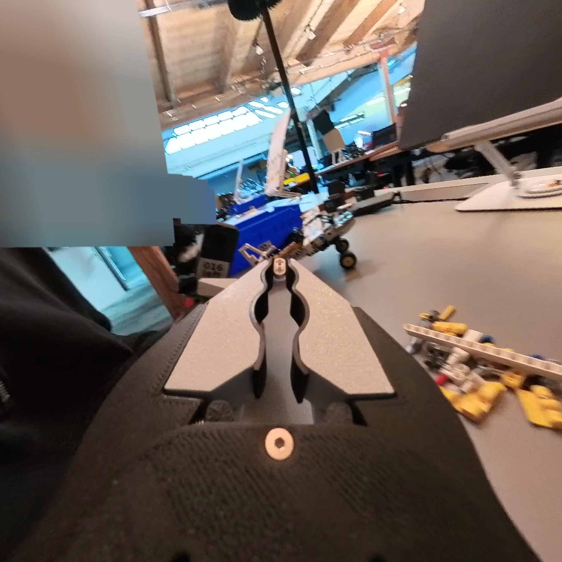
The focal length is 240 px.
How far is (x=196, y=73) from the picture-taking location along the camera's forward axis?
4870 mm

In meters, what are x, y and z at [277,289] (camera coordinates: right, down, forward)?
(-0.006, 0.017, 0.458)

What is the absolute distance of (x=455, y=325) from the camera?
0.22 m

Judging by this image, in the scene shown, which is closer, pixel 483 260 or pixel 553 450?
pixel 553 450

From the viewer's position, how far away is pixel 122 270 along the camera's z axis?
484.2 cm

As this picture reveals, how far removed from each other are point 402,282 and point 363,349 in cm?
28.8

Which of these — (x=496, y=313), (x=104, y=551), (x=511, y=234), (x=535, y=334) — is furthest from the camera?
(x=511, y=234)

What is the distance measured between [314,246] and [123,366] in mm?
278

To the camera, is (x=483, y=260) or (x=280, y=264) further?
(x=483, y=260)

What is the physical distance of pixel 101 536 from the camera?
0.04m

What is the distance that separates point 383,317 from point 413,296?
5.1 centimetres

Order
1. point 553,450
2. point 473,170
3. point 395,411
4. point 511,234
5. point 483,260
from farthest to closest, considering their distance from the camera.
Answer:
point 473,170 → point 511,234 → point 483,260 → point 553,450 → point 395,411

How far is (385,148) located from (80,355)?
289.2 centimetres

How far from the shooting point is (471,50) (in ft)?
1.27

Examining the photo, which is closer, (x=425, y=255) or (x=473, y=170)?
(x=425, y=255)

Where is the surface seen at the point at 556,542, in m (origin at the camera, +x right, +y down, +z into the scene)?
(0.123, 0.116, 0.105)

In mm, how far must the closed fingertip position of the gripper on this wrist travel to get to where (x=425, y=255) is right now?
313

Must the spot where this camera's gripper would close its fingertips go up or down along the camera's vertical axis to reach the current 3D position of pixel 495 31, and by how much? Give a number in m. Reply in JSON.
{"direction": "up", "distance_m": 0.361}

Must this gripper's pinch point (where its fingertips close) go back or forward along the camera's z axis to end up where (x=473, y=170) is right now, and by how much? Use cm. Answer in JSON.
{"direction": "forward", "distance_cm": 144.8}

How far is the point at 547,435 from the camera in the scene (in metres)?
0.14

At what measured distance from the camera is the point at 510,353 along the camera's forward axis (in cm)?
16.9

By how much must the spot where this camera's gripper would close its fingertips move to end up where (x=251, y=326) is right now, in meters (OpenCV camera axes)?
(-0.011, 0.031, -0.068)

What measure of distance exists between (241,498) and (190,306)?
2056 millimetres

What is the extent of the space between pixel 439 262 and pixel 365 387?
0.34m

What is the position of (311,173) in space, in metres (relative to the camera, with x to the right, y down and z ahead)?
(0.233, -0.816, 1.793)

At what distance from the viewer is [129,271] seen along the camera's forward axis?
495.6cm

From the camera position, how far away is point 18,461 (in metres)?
0.16
